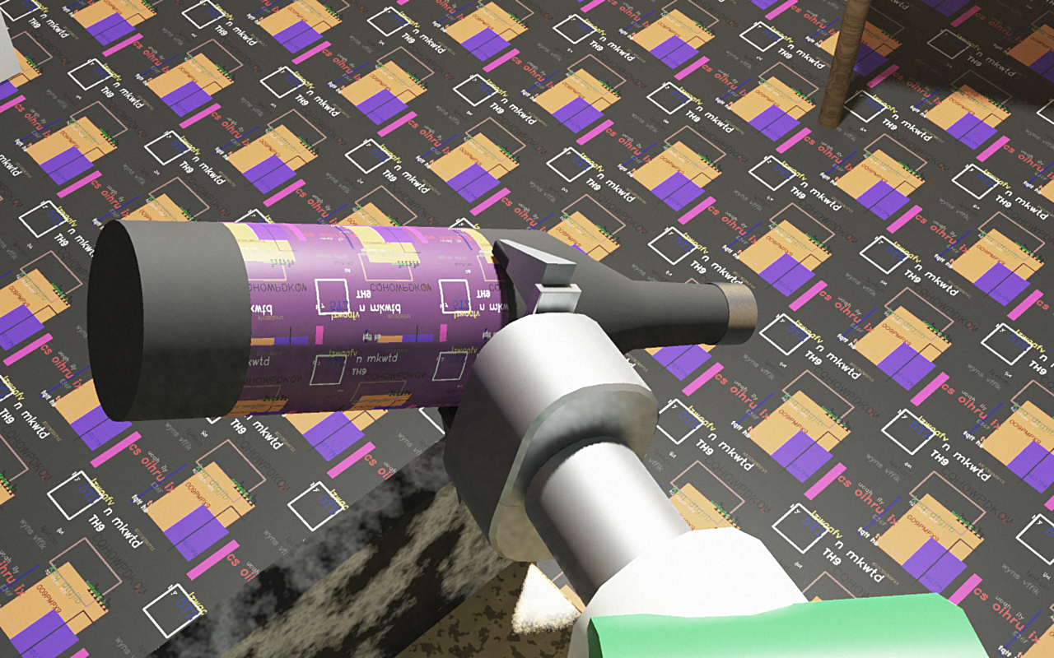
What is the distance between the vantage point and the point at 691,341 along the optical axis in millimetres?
683

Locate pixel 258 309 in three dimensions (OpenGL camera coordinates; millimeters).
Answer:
(-99, 7, -539)

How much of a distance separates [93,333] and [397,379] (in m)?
0.12

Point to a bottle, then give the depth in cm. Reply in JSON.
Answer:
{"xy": [341, 315], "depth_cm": 55.6}

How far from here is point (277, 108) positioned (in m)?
1.90

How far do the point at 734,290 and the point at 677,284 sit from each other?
31 millimetres

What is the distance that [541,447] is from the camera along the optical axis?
535mm

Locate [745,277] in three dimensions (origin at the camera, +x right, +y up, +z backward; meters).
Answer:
(0.260, 0.061, -1.737)

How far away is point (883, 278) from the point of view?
5.707ft

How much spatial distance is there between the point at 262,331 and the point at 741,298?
25.0cm

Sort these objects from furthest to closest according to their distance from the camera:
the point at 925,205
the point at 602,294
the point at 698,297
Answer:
the point at 925,205
the point at 698,297
the point at 602,294

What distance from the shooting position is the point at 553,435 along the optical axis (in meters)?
0.53

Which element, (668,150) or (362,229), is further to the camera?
(668,150)

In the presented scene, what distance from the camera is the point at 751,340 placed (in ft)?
5.51

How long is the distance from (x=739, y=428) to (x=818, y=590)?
0.21 metres

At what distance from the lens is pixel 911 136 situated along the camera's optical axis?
1.88 metres

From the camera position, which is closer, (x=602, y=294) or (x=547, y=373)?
(x=547, y=373)

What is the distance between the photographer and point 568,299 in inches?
22.27
